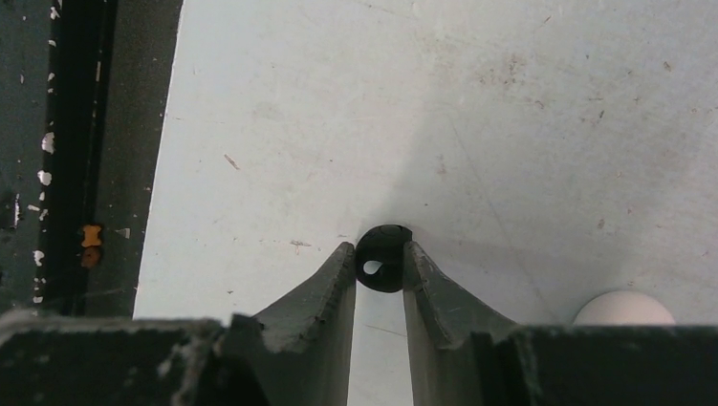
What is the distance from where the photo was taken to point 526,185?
0.497ft

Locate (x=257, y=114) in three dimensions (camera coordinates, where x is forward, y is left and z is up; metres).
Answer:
(0.143, 0.035, 0.031)

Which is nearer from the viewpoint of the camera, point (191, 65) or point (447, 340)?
point (447, 340)

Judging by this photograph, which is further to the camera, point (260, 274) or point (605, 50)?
point (260, 274)

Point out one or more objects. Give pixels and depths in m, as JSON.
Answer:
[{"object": "small black earbud", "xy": [383, 250], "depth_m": 0.154}]

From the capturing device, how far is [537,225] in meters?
0.157

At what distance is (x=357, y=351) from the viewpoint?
179 mm

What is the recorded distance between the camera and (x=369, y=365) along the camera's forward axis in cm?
18.2

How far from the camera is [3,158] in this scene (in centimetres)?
14.6

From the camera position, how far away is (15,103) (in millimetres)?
140

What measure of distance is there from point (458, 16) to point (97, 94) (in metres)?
0.129

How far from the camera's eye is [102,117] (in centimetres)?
15.6

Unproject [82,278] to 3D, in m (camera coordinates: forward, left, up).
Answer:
(0.181, 0.118, -0.032)

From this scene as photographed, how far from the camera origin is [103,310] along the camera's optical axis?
0.614 feet

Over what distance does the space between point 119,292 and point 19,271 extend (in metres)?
0.036

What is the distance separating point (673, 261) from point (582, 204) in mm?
51

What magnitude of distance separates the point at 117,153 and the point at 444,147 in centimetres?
12.5

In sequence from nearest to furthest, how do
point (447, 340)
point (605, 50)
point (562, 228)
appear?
point (447, 340) → point (605, 50) → point (562, 228)
